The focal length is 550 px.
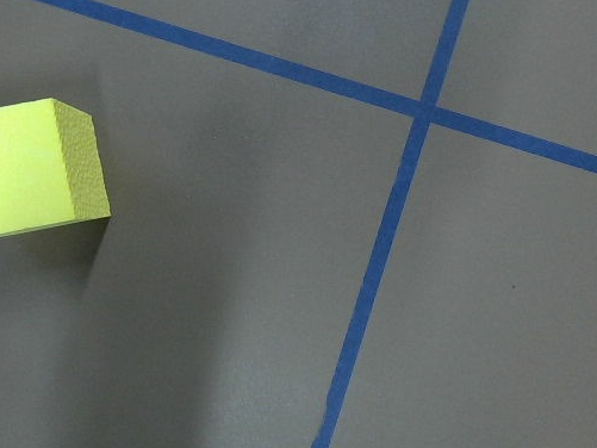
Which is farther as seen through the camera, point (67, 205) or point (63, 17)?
point (63, 17)

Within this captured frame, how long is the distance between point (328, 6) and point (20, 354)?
27.6 cm

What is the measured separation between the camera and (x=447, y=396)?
337 millimetres

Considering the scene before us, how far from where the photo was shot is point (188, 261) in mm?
325

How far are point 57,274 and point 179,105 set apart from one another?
124 mm

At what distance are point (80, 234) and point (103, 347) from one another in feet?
0.23

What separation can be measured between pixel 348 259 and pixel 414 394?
9.0cm

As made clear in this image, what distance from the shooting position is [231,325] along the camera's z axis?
1.077 ft

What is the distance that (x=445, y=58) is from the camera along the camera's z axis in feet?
1.07

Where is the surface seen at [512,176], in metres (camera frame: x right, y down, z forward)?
(0.128, -0.028, 0.333)

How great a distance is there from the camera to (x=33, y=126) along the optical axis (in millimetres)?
255

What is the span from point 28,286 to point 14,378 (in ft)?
0.18

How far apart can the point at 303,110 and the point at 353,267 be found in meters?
0.10

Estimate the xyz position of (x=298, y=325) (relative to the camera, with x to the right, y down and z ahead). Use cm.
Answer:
(0.0, 6.1, 33.1)

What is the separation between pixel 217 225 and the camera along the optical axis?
325mm

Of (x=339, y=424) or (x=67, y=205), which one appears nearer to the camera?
(x=67, y=205)

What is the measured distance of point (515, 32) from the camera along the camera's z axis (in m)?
0.33

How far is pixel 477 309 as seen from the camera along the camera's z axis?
1.102 ft

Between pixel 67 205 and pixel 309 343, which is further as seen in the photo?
pixel 309 343

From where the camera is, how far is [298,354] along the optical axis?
0.33 meters

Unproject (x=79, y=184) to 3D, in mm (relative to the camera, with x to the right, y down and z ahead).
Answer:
(-111, -20, 273)
